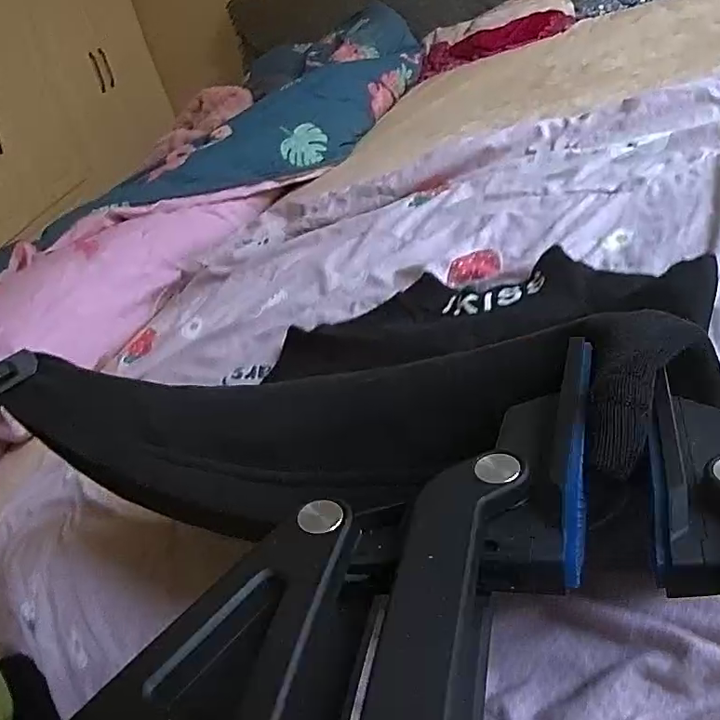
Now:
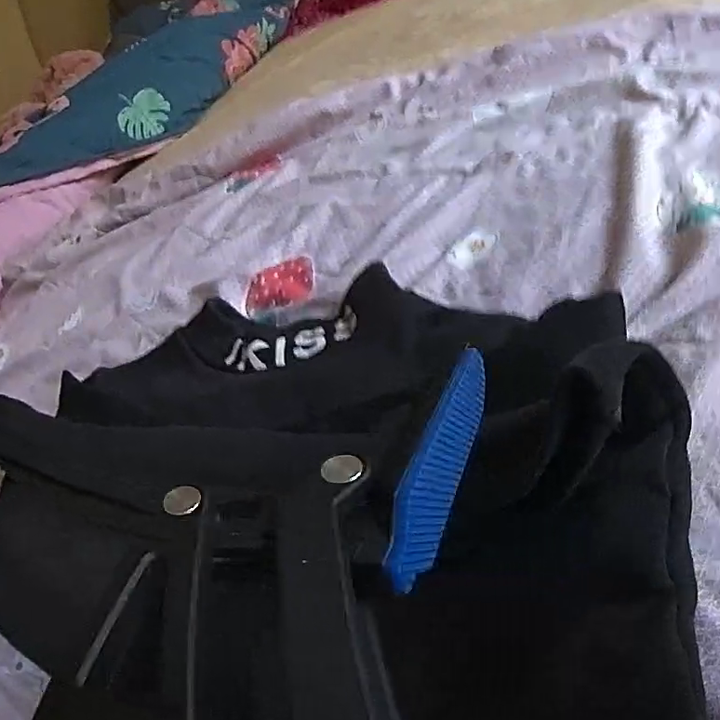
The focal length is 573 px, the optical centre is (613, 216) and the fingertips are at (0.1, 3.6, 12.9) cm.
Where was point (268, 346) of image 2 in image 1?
[478, 298]
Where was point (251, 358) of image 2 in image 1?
[465, 306]
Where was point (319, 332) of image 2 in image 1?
[516, 289]
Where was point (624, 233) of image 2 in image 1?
out of view
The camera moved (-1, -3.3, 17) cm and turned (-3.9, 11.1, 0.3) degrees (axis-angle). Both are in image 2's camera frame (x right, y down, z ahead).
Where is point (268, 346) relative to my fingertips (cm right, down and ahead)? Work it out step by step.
Same point in image 1: (478, 298)
Lens distortion: too large to triangulate
Depth by eye: about 26.9 cm
Right of the camera: about -19.1 cm
Down from the camera: about 7.2 cm
Offset = (right, down, depth) - fingertips = (-19.1, 7.2, 26.9) - (0.1, 3.6, 12.9) = (-19.2, 3.6, 14.0) cm
Between the fingers? no
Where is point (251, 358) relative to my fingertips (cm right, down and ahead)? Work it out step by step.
Same point in image 1: (465, 306)
Lens distortion: too large to triangulate
Depth by eye: about 26.2 cm
Right of the camera: about -19.9 cm
Down from the camera: about 7.8 cm
Offset = (right, down, depth) - fingertips = (-19.9, 7.8, 26.2) - (0.1, 3.6, 12.9) = (-20.0, 4.2, 13.3) cm
Between the fingers? no
